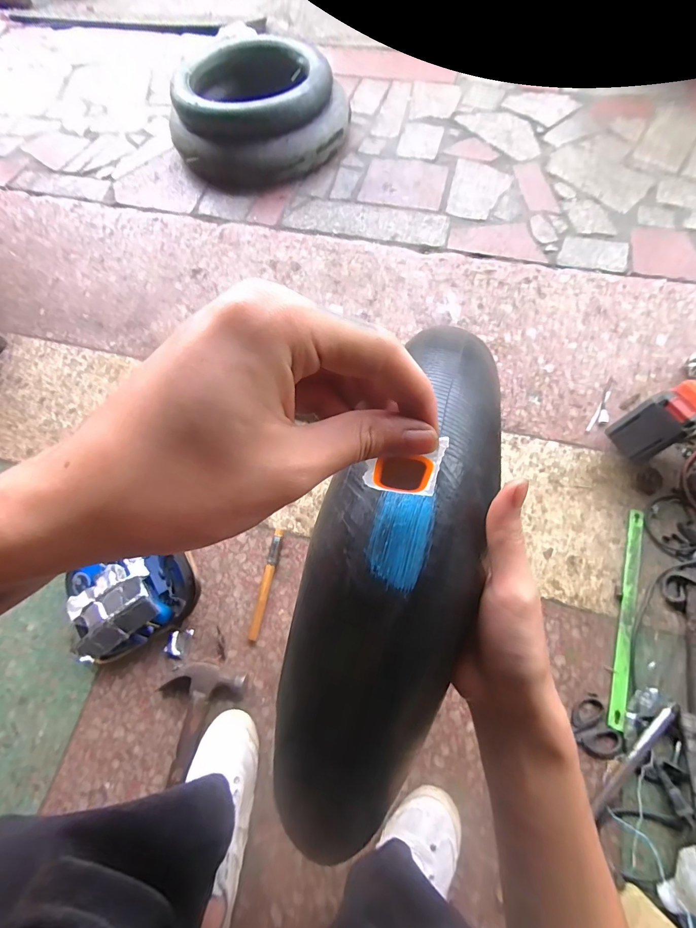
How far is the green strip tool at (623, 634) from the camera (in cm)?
58.8
